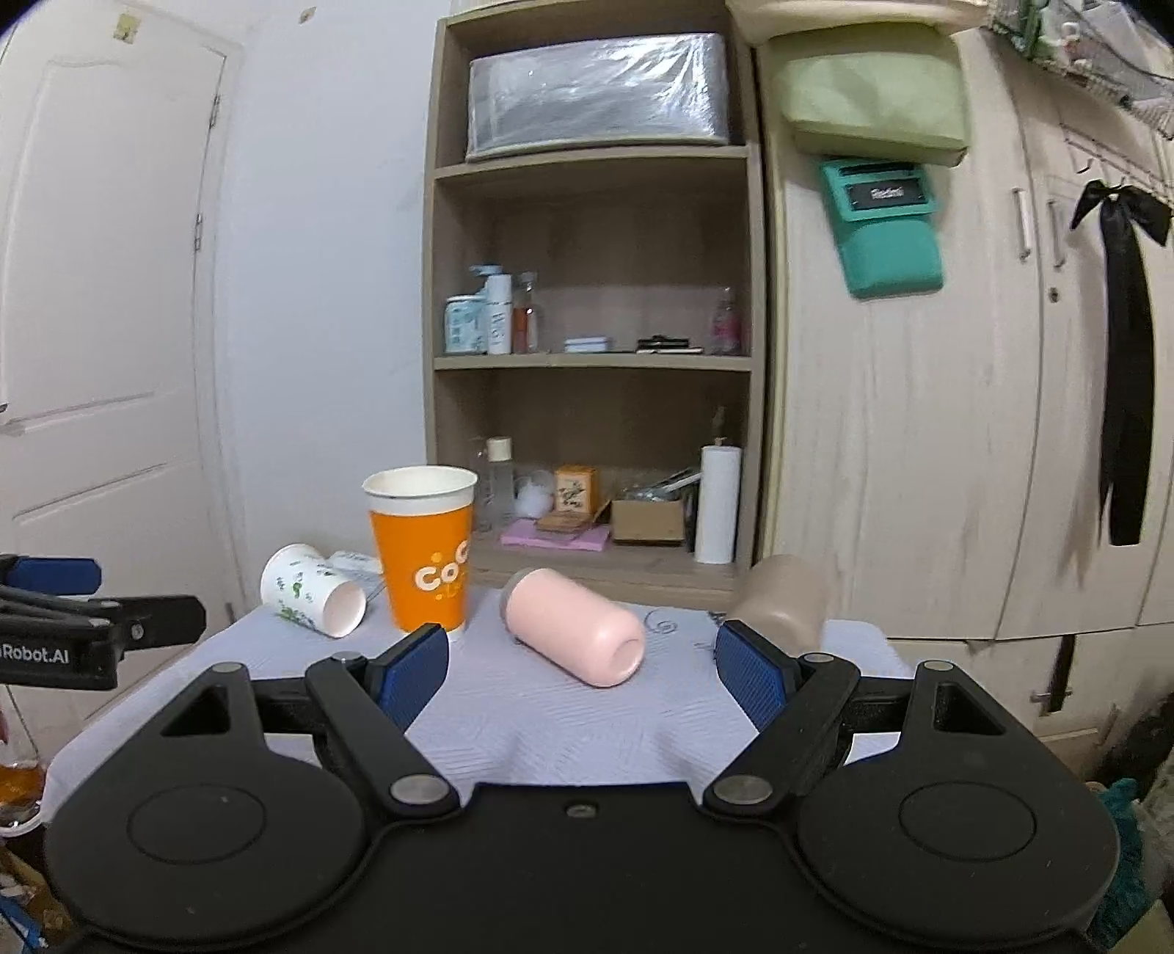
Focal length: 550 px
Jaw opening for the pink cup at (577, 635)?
6.1cm
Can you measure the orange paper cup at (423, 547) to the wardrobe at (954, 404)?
63.5cm
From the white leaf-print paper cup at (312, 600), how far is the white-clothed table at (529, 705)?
19.9cm
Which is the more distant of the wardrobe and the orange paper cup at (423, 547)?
the wardrobe
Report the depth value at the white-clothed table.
35.7cm
